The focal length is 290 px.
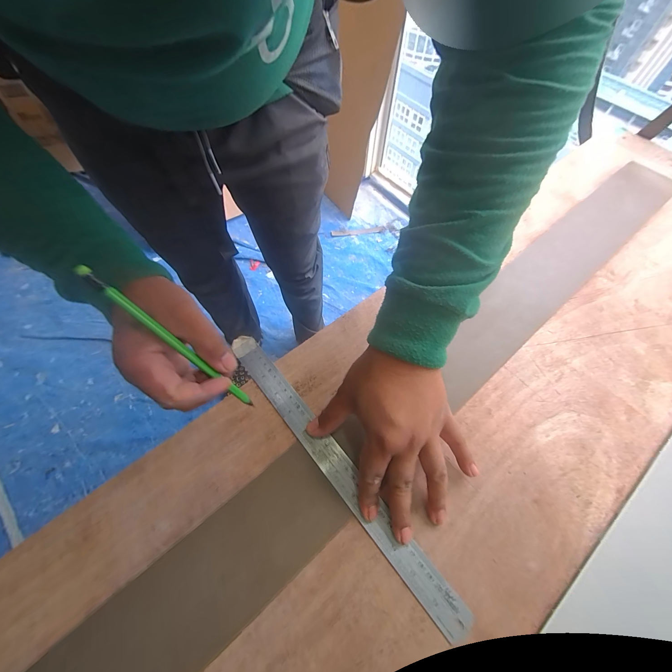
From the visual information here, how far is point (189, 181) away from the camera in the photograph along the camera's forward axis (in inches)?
16.52

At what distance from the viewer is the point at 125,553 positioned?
247mm

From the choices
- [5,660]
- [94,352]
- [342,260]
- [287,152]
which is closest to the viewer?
[5,660]

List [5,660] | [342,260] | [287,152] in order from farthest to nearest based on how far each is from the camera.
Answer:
[342,260]
[287,152]
[5,660]

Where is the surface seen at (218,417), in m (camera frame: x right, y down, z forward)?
(-0.124, 0.086, 0.301)

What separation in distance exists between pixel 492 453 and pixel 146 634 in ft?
1.102

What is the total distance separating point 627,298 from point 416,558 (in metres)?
0.421

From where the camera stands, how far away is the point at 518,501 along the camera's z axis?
0.895ft

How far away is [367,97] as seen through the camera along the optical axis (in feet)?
3.377

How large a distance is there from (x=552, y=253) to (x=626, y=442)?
0.822ft

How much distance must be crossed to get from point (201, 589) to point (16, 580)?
0.154 meters

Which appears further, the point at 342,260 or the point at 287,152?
the point at 342,260

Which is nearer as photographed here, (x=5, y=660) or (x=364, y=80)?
(x=5, y=660)

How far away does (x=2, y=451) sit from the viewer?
33.82 inches

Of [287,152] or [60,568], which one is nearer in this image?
[60,568]

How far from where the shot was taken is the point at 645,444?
0.972ft

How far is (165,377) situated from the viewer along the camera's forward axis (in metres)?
0.213

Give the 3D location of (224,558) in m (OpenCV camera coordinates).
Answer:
(-0.096, 0.190, 0.244)

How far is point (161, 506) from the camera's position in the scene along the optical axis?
26.4 centimetres

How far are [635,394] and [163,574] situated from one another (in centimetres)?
50.7

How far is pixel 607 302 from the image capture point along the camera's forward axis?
37.7 centimetres

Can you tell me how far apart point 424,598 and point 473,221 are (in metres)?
0.302

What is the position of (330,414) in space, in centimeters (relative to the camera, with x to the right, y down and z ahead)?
(-0.6, 7.6, 27.6)
